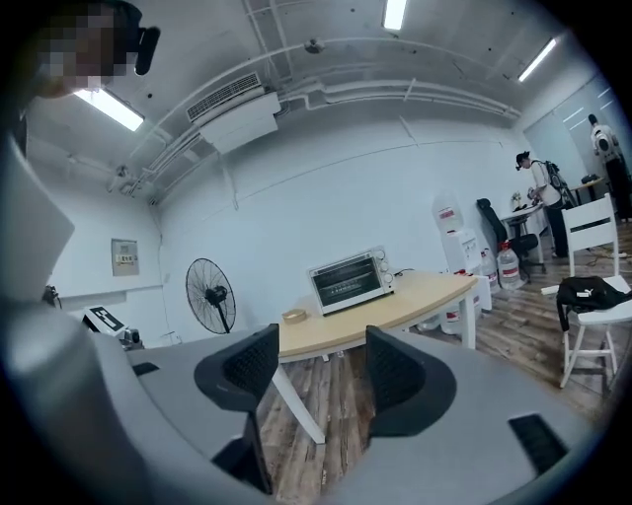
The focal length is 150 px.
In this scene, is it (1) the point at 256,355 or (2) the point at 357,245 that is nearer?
(1) the point at 256,355

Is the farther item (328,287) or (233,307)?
(233,307)

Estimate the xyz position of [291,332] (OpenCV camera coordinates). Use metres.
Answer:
(-0.126, 0.386, 0.665)

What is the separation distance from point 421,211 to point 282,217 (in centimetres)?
168.1

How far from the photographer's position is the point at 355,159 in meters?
1.684

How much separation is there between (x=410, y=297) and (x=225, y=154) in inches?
111.58

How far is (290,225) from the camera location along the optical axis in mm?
1708

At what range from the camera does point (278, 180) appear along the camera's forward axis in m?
1.763

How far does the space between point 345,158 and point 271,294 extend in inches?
75.79

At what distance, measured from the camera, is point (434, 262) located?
5.025ft

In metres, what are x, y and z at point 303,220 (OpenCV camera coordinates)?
(-0.164, -0.378, 1.696)

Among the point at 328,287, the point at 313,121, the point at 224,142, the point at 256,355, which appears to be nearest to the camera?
the point at 256,355

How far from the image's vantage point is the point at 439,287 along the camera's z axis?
55.8 cm

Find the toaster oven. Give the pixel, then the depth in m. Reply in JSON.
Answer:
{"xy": [351, 281], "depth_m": 0.768}

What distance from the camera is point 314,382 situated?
116.0cm

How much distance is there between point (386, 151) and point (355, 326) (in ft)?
6.975

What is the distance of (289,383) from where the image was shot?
0.571m

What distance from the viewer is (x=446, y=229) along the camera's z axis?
1.421 m
